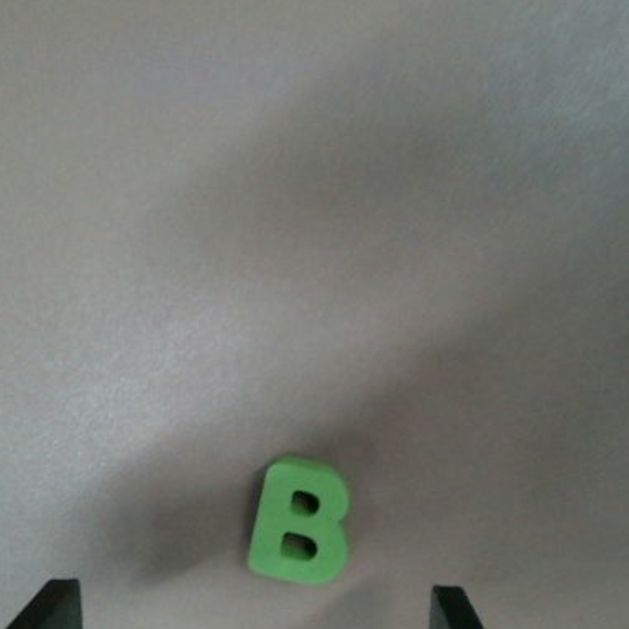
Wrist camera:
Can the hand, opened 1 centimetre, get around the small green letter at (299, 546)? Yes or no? no
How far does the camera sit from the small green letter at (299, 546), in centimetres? Somewhere near 17.1 centimetres.
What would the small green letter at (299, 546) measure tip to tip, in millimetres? close to 32 millimetres
